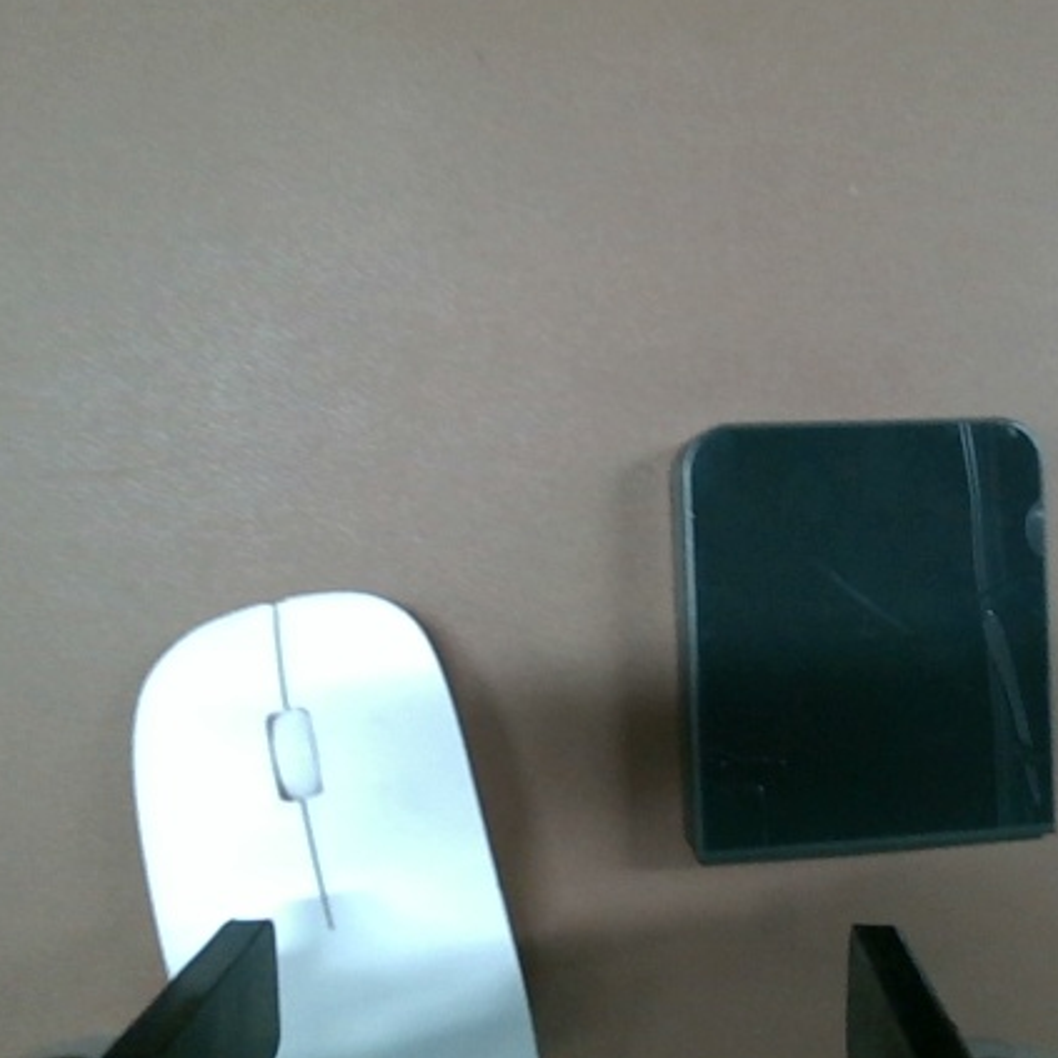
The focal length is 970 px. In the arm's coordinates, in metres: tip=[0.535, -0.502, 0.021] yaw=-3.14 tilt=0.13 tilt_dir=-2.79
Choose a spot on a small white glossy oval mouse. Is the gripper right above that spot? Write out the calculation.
Small white glossy oval mouse: pixel (328, 866)
Going straight down, the gripper lands at: (556, 886)
Error right in the picture ~ -0.041 m
Error up in the picture ~ 0.012 m
Picture right, in the arm's axes = (cos(yaw), sin(yaw)) = (cos(-3.14), sin(-3.14)) = (-1.000, -0.002)
Picture up, in the arm's axes = (-sin(yaw), cos(yaw)) = (0.002, -1.000)
Move = error right * picture right + error up * picture up = -0.041 * (-1.000, -0.002) + 0.012 * (0.002, -1.000) = (0.041, -0.012) m
Goal = tip + move = (0.535, -0.502) + (0.041, -0.012) = (0.576, -0.514) m
Distance to move = sqrt(0.041**2 + (-0.012)**2) = 0.043 m
Lined up (within 0.02 m)? 0.043 >= 0.02, so no
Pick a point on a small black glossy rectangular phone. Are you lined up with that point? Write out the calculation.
Small black glossy rectangular phone: pixel (864, 639)
Going straight down, the gripper lands at: (556, 886)
Error right in the picture ~ 0.059 m
Error up in the picture ~ 0.049 m
Picture right, in the arm's axes = (cos(yaw), sin(yaw)) = (cos(-3.14), sin(-3.14)) = (-1.000, -0.002)
Picture up, in the arm's axes = (-sin(yaw), cos(yaw)) = (0.002, -1.000)
Move = error right * picture right + error up * picture up = 0.059 * (-1.000, -0.002) + 0.049 * (0.002, -1.000) = (-0.059, -0.049) m
Goal = tip + move = (0.535, -0.502) + (-0.059, -0.049) = (0.476, -0.551) m
Distance to move = sqrt((-0.059)**2 + (-0.049)**2) = 0.077 m
Lined up (within 0.02 m)? 0.077 >= 0.02, so no
